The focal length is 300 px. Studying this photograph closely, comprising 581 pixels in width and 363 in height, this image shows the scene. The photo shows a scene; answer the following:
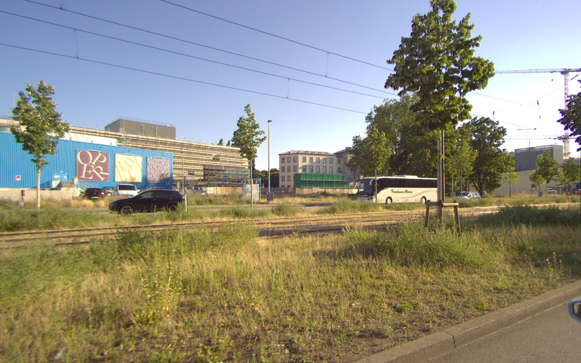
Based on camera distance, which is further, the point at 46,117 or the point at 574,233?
the point at 46,117

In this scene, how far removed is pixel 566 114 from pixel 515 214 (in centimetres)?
462

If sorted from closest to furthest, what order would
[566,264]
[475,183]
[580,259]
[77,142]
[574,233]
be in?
[566,264] → [580,259] → [574,233] → [77,142] → [475,183]

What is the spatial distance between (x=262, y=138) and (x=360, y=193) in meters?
19.9

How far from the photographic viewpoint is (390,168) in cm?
5947

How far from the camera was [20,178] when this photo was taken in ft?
126

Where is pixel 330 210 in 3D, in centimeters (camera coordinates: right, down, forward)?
(236, 159, 1856)

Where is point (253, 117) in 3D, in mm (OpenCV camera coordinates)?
(-2312, -3700, 17404)

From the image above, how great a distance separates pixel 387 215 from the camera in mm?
14949

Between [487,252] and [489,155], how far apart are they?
61842 millimetres

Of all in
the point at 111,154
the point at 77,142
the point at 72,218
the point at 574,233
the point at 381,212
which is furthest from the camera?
the point at 111,154

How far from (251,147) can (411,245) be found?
1247 centimetres

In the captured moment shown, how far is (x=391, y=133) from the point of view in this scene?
6541 cm

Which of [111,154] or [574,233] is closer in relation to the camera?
[574,233]

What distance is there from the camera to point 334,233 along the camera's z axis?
8785 mm

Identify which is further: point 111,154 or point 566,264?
point 111,154

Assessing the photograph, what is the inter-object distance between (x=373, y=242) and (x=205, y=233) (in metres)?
3.62

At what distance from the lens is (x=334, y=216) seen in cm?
1417

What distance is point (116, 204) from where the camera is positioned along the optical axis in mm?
25083

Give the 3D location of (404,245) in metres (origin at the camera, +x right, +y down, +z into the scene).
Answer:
(2.42, 1.28, 6.46)

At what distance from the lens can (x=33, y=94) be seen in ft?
40.7

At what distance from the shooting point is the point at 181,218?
13626 millimetres

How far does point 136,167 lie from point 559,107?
5377cm
